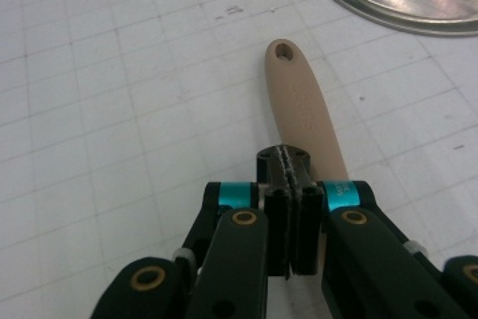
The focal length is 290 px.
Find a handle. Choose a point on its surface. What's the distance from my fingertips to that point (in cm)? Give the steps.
Where the fingertips would meet: at (273, 177), depth ≈ 11.2 cm
Handle: at (303, 118), depth ≈ 10.0 cm
Forward = object depth - fingertip depth = 10.0 - 11.2 = -1.2 cm
Right of the fingertips ≈ 0.9 cm
Down from the fingertips ≈ -2.1 cm
Total distance = √(forward² + right² + down²) = √((-1.2)² + 0.9² + (-2.1)²) = 2.6 cm
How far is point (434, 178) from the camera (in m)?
0.115
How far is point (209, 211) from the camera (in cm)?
7.8
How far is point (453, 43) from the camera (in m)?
0.141
